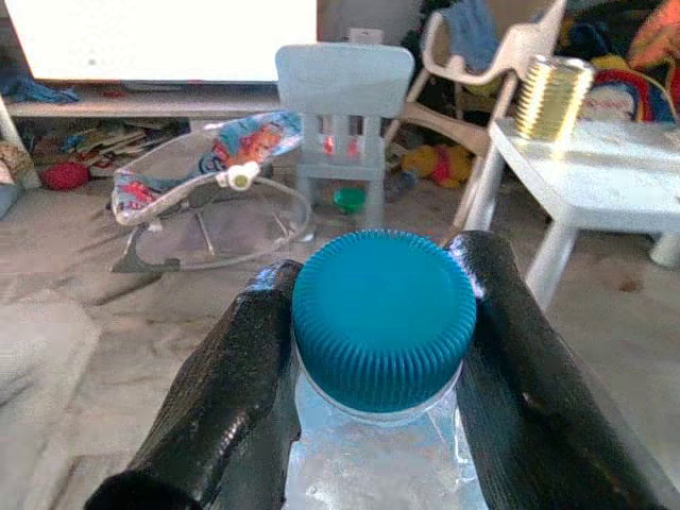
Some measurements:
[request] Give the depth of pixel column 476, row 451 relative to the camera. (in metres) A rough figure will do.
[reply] About 0.07 m from the camera.
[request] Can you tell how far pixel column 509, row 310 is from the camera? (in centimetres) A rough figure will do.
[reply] Estimated at 7 cm.
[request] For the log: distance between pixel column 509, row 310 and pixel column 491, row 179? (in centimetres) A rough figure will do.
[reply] Looks like 123 cm.
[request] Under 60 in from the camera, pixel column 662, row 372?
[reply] yes
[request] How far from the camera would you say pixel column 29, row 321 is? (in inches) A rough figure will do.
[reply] Depth: 45 in.
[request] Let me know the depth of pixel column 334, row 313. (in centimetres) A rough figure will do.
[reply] Pixel column 334, row 313 sits about 7 cm away.
